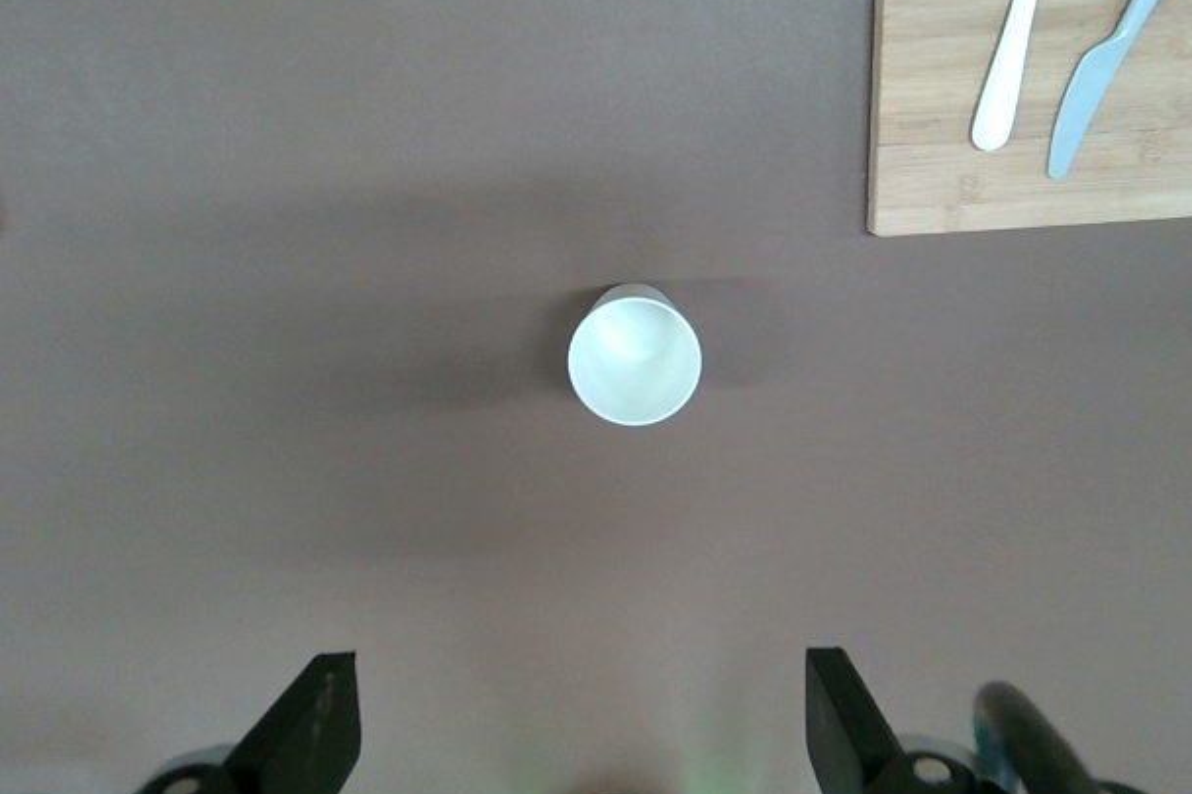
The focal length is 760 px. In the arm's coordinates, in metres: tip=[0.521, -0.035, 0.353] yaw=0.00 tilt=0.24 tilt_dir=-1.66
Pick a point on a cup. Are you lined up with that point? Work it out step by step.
Cup: at (634, 357)
Going straight down, the gripper lands at: (618, 299)
Gap right in the image ≈ 0.010 m
Gap up in the image ≈ -0.037 m
Image right, in the arm's axes = (cos(yaw), sin(yaw)) = (cos(0.00), sin(0.00)) = (1.000, 0.000)
Image up, in the arm's axes = (-sin(yaw), cos(yaw)) = (0.000, 1.000)
Move = gap right × image right + gap up × image up = 0.010 × (1.000, 0.000) + (-0.037) × (0.000, 1.000) = (0.010, -0.037) m
New position = tip + move = (0.521, -0.035) + (0.010, -0.037) = (0.531, -0.072) m
Length of the move = √(0.010² + (-0.037)²) = 0.038 m
Lined up (within 0.02 m)? 0.038 ≥ 0.02, so no
